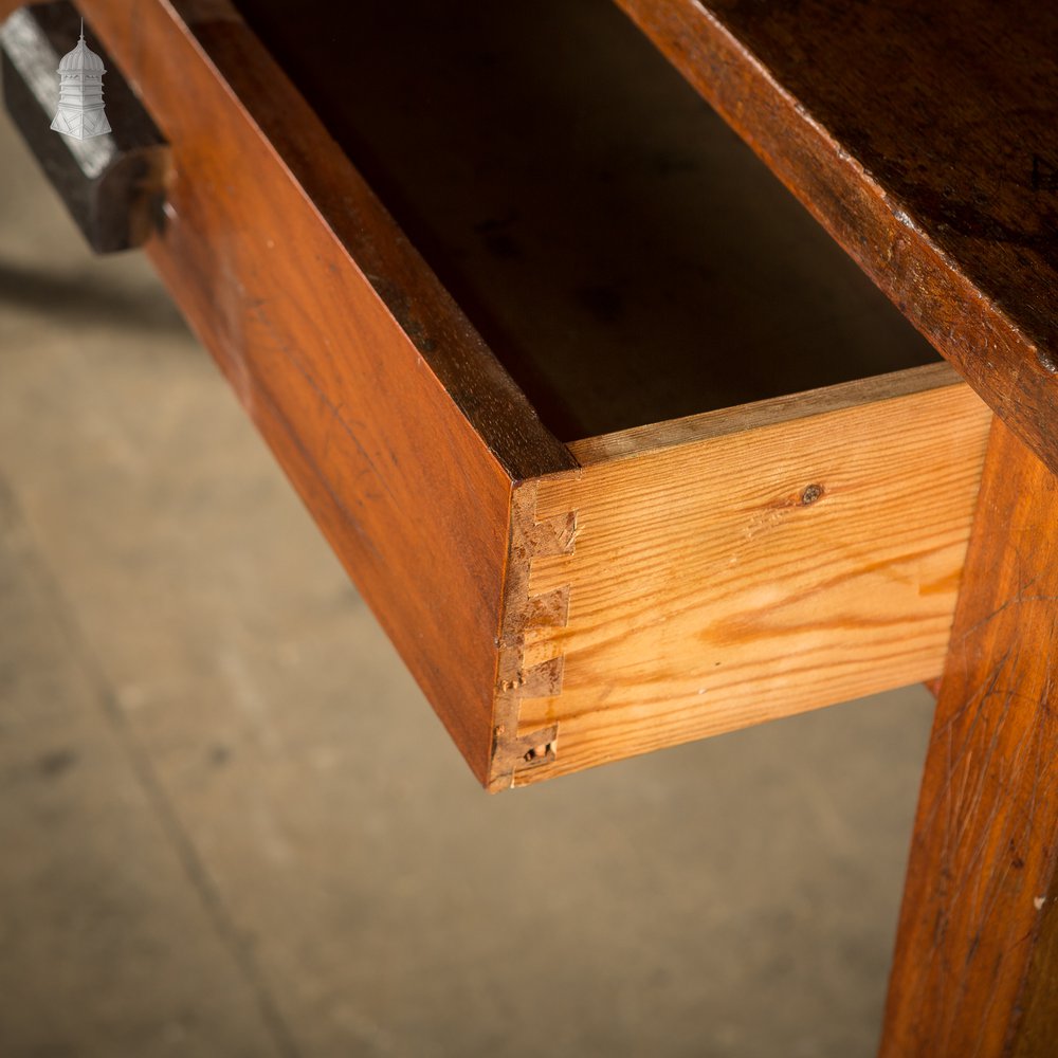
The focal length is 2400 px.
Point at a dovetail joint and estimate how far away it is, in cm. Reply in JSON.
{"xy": [514, 639], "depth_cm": 82.7}
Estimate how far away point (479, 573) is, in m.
0.828
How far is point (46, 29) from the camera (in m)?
1.080
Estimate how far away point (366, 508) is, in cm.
92.6
